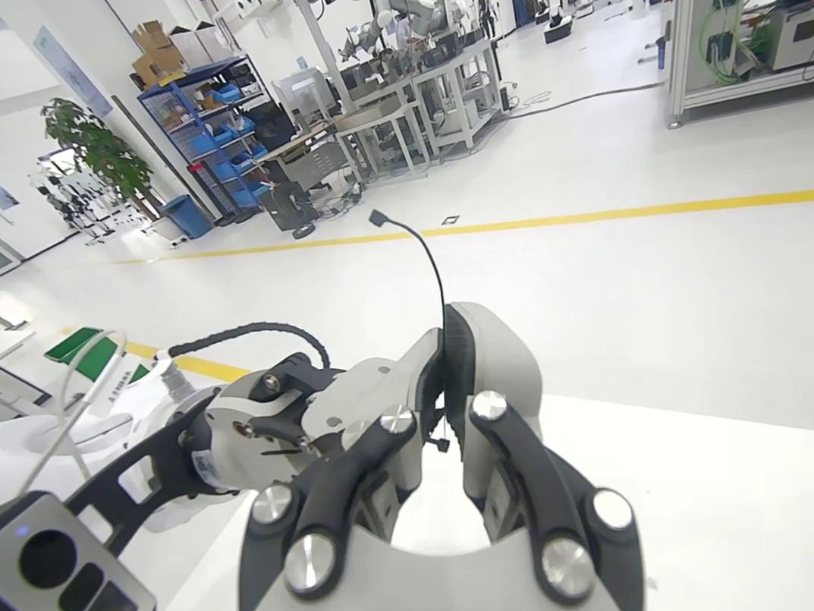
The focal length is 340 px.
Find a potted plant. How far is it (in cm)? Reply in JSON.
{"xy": [80, 132], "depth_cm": 445.0}
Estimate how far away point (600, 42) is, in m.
5.450
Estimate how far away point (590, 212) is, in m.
2.048
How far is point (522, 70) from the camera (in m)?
5.927
